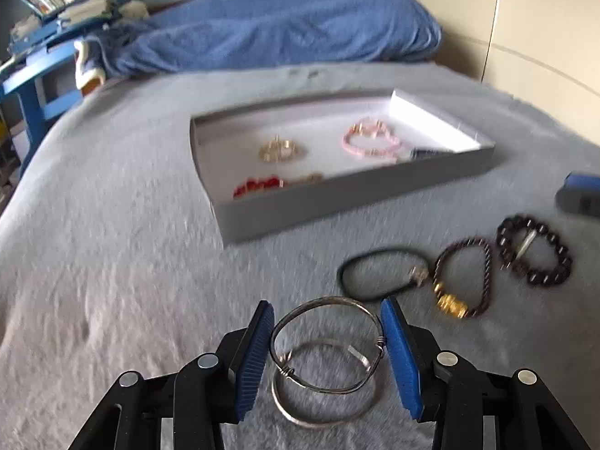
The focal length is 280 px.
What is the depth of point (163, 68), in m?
0.677
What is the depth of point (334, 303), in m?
0.145
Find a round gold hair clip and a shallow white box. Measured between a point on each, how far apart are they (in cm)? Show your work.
Round gold hair clip: pixel (277, 151), depth: about 27.5 cm
Shallow white box: pixel (226, 141), depth: about 29.4 cm
Difference in the image plane: about 6.8 cm
Depth difference = 29.4 - 27.5 = 1.9 cm
Total distance = sqrt(difference in the image plane^2 + depth difference^2) = sqrt(6.8^2 + 1.9^2) = 7.1 cm
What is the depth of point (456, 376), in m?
0.065
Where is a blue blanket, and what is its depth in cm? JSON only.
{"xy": [337, 19], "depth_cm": 82.1}
